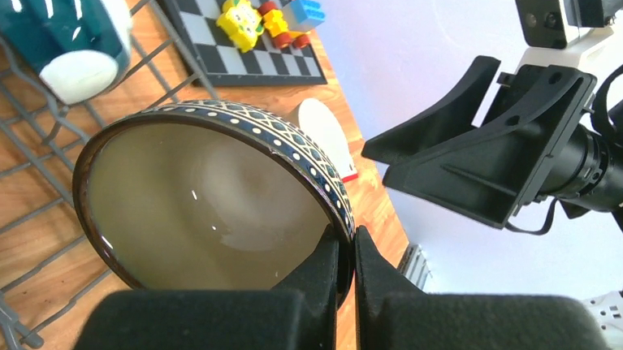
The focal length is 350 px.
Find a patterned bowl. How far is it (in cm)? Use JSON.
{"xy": [209, 195], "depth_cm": 17.0}
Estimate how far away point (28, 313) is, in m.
0.207
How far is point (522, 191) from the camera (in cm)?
21.1
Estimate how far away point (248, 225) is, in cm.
17.7
